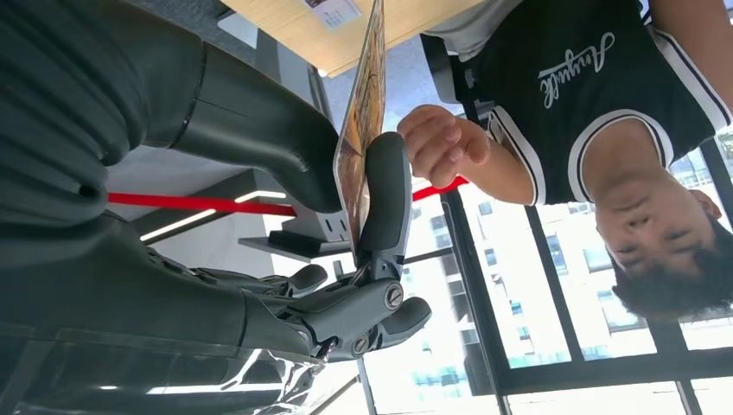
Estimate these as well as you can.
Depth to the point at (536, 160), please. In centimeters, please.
78.4 centimeters
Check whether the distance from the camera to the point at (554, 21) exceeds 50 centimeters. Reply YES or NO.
YES
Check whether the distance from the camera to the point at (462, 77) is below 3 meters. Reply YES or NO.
YES
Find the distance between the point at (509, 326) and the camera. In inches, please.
136.0 inches
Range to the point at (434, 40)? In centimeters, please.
91.1 centimeters
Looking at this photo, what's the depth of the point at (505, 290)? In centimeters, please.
352.7 centimeters
